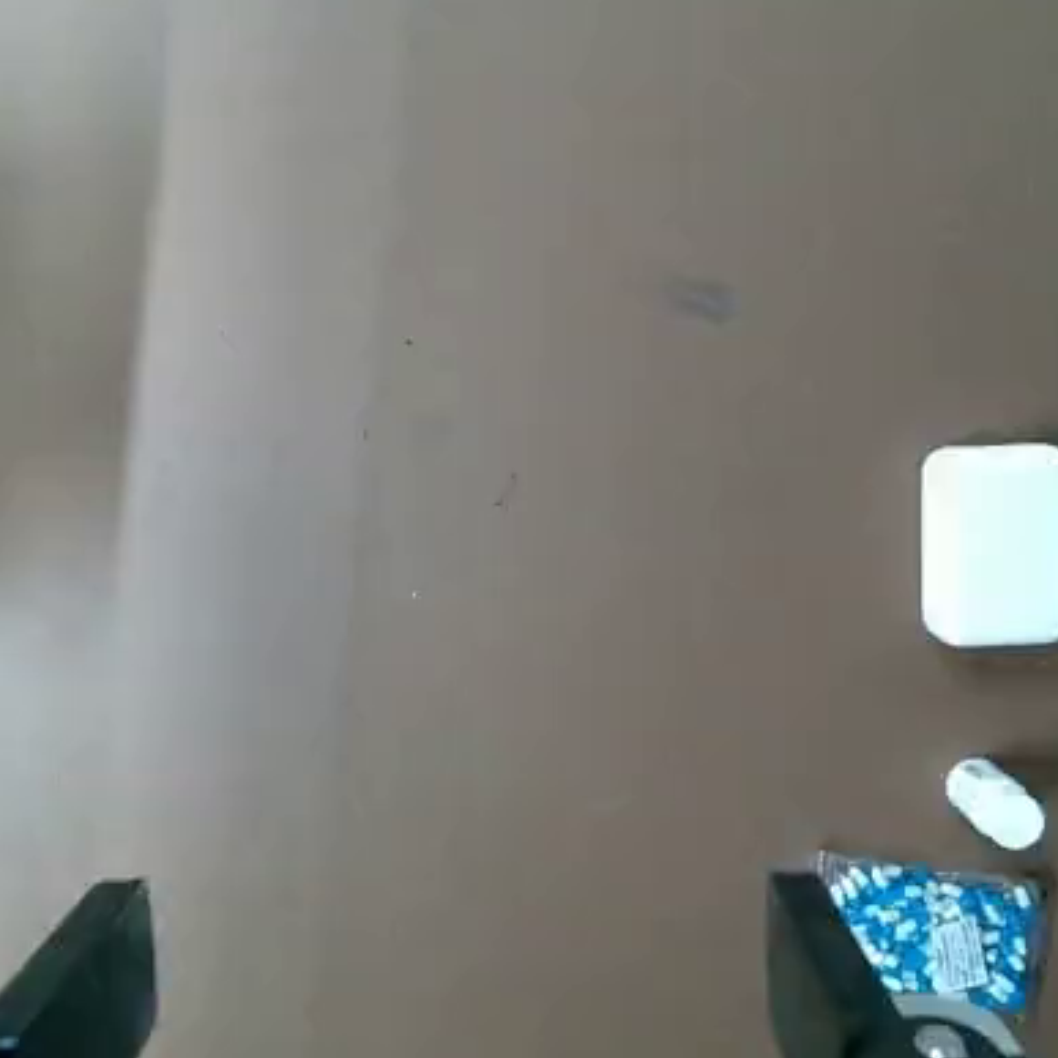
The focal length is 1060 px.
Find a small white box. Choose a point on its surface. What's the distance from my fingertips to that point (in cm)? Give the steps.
Where the fingertips would meet: pixel (467, 886), depth ≈ 15.6 cm
Small white box: pixel (999, 504), depth ≈ 55.7 cm
Forward = object depth - fingertip depth = 55.7 - 15.6 = 40.1 cm
Right of the fingertips ≈ 25.9 cm
Down from the fingertips ≈ -6.1 cm
Straight-line distance = sqrt(forward^2 + right^2 + down^2) = sqrt(40.1^2 + 25.9^2 + (-6.1)^2) = 48.1 cm
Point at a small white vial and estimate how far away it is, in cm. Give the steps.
Pixel: (993, 799)
Edge pixels: (956, 765), (1036, 844)
Span in the image = sqrt((1036 - 956)^2 + (844 - 765)^2) = 112 px
True span ≈ 6.0 cm
Distance = focal length * true span / span in the image = 1060 * 6.0 / 112 = 56.8 cm
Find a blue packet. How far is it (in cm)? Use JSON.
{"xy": [939, 933], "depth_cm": 61.0}
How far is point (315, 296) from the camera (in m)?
0.582
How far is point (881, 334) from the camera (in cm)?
58.4
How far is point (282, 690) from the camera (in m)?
0.606
